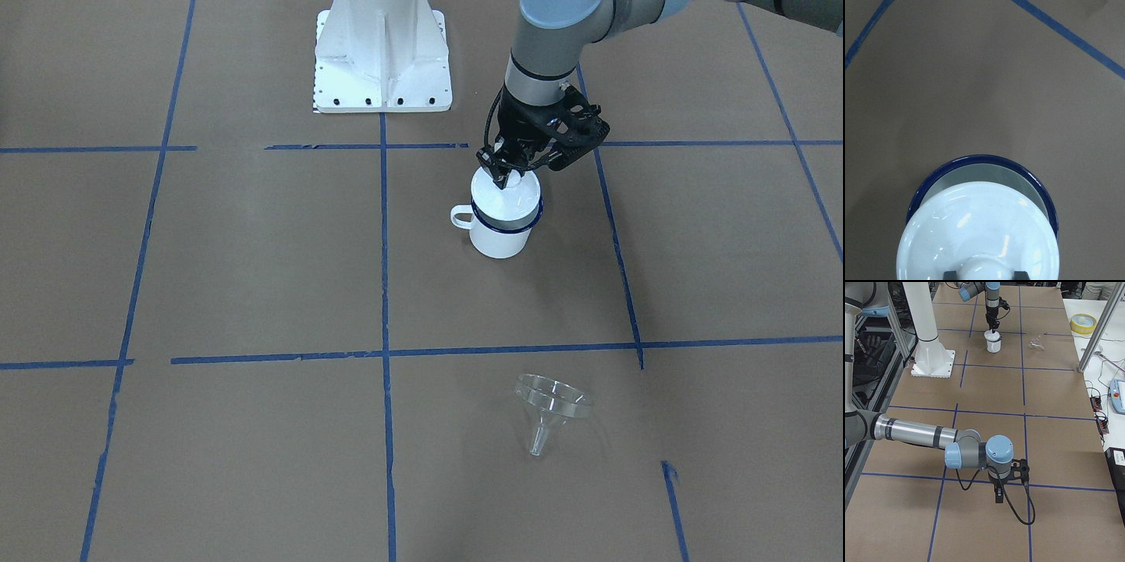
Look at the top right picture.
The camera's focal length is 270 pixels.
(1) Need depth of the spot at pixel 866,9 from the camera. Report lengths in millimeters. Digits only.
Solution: 283
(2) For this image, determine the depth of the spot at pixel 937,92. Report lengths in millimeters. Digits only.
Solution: 289
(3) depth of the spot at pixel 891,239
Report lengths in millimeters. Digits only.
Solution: 284
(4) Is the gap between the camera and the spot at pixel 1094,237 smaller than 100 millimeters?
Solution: No.
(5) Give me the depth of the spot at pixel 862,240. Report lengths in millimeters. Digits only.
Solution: 281
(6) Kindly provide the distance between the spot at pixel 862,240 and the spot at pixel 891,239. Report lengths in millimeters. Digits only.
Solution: 31
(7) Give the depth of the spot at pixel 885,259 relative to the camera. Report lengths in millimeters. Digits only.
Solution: 283
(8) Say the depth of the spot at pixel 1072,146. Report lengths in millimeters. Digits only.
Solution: 300
